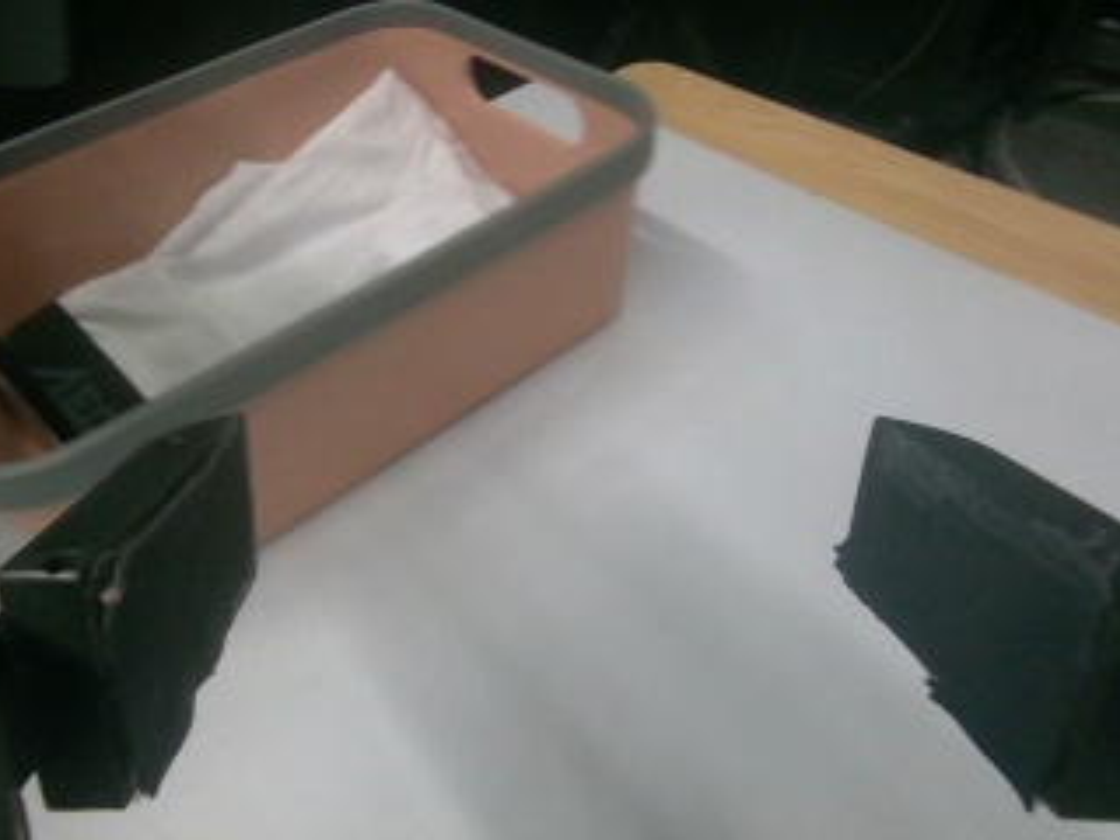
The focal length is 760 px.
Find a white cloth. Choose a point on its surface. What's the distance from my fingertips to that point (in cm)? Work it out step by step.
Where the fingertips would meet: at (535, 463), depth: about 11.2 cm
White cloth: at (309, 222), depth: about 36.3 cm
Forward = object depth - fingertip depth = 36.3 - 11.2 = 25.1 cm
Right of the fingertips: about -8.8 cm
Down from the fingertips: about -10.1 cm
Distance = sqrt(forward^2 + right^2 + down^2) = sqrt(25.1^2 + (-8.8)^2 + (-10.1)^2) = 28.5 cm
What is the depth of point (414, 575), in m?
0.26
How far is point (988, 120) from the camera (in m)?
1.45
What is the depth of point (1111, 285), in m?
0.34
